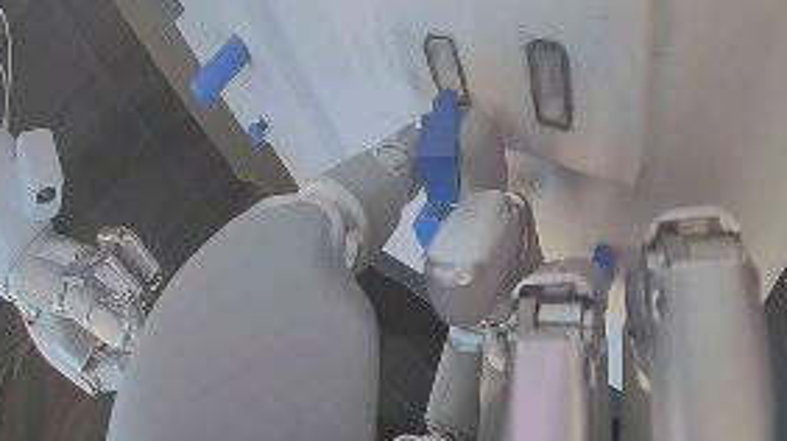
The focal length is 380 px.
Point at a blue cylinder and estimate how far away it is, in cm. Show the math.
Location: (233, 57)
Endpoints: (195, 97), (244, 48)
Apparent size = √((244 - 195)² + (97 - 48)²) = 69 px
Actual size ≈ 3.6 cm
Distance = focal length × actual size / apparent size = 380 × 3.6 / 69 = 19.8 cm
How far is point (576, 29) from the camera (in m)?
0.081
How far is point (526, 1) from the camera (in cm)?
8.5
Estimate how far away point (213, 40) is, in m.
0.231
